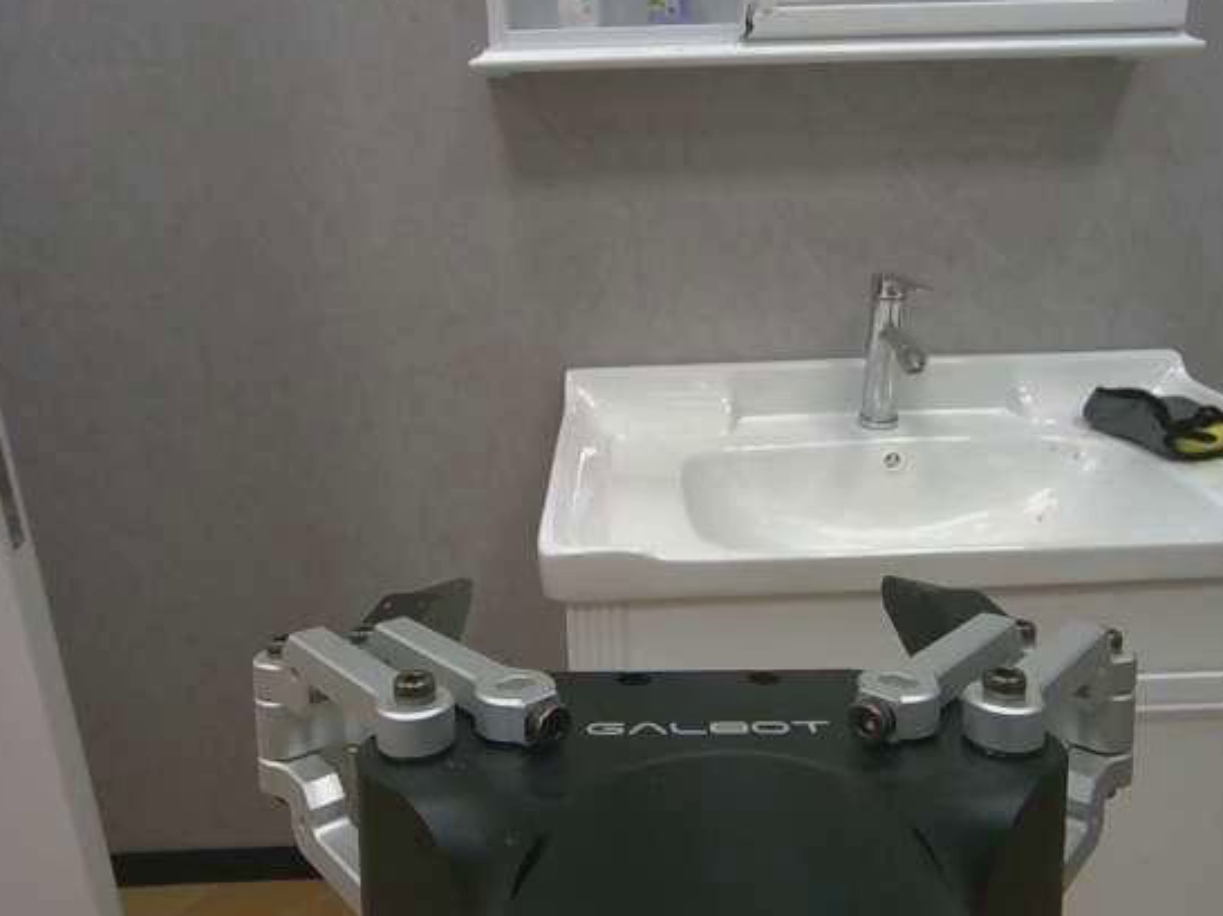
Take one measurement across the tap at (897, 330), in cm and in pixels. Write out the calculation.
Real size ≈ 19.2 cm
Edges: (890, 428), (902, 278)
Size in pixels = sqrt((902 - 890)^2 + (428 - 278)^2) = 150 px
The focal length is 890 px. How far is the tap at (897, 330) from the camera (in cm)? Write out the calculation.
Depth = focal length * real size / size in pixels = 890 * 19.2 / 150 = 113.9 cm
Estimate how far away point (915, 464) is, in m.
1.07
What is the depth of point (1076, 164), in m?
1.10
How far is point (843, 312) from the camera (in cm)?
114.8
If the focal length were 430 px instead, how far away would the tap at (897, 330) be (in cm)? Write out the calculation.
Depth = focal length * real size / size in pixels = 430 * 19.2 / 150 = 55.0 cm
